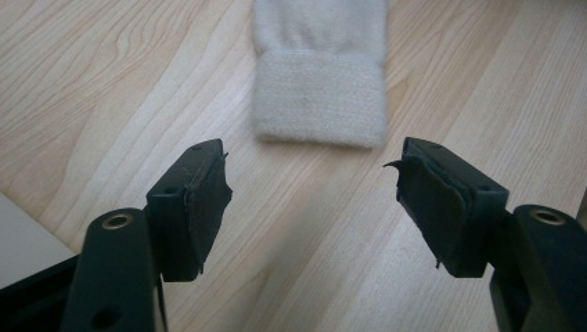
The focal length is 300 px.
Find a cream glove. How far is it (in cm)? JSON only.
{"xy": [319, 94], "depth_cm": 17.6}
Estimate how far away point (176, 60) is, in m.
0.186
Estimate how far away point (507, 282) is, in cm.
6.8
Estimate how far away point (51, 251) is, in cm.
13.6
